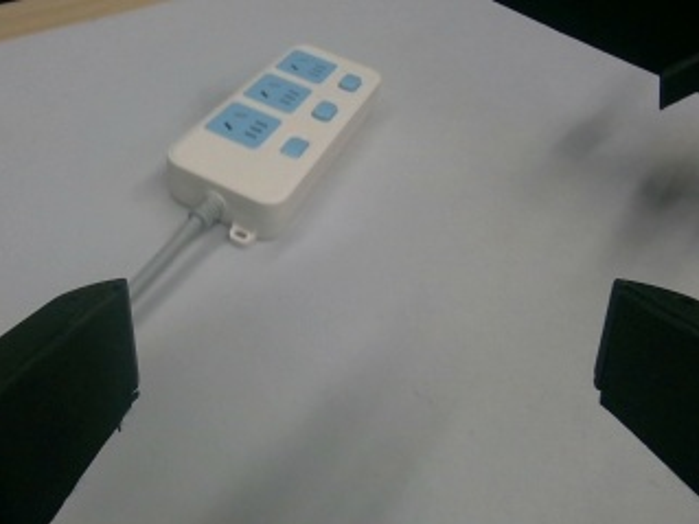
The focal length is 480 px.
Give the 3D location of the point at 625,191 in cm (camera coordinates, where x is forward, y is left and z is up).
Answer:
(35.9, -20.2, 5.1)

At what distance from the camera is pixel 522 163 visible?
0.355 meters

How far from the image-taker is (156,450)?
0.591ft

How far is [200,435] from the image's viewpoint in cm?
18.7

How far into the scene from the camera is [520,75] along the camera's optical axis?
1.451 ft

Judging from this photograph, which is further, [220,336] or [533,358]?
[533,358]

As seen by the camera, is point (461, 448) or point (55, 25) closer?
point (461, 448)

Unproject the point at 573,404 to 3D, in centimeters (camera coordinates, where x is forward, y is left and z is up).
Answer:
(23.5, -10.7, -6.9)

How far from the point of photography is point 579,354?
0.255 metres

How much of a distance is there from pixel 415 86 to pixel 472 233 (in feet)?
0.527

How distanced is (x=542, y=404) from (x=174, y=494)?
16.9 cm

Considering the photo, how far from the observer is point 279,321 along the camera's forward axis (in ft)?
0.749

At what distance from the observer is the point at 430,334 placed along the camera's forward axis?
0.242 m

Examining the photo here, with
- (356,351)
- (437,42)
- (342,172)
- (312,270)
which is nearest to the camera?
(356,351)

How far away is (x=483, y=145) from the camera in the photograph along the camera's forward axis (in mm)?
358

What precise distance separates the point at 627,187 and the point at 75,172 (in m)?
0.375

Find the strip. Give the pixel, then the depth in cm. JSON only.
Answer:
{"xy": [277, 137], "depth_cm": 26.9}

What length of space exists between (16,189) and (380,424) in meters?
0.224
